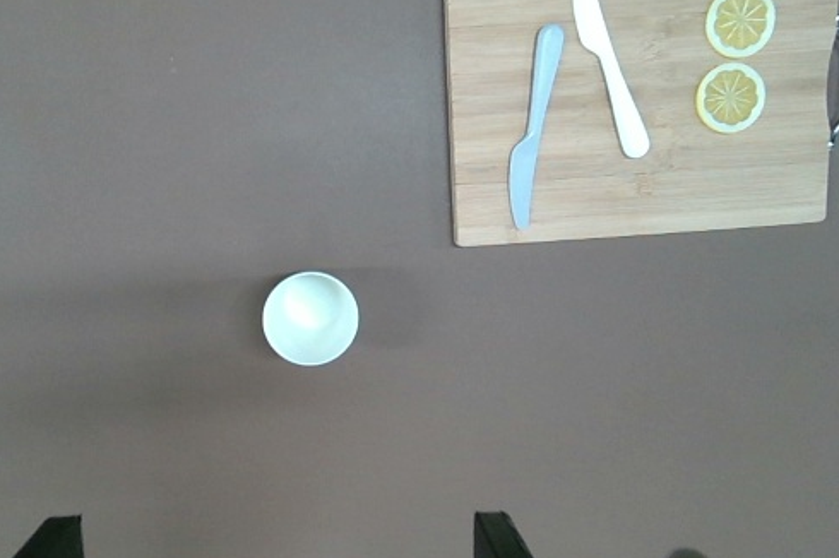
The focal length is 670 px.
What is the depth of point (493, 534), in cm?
13.5
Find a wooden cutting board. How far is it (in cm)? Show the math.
Position in the image: (757, 177)
Edge pixels: (450, 105), (826, 79)
Apparent size = √((826 − 450)² + (105 − 79)²) = 377 px
Physical size ≈ 32.9 cm
Distance = focal length × physical size ÷ apparent size = 670 × 32.9 ÷ 377 = 58.5 cm
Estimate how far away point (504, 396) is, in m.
0.627
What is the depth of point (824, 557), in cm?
65.4
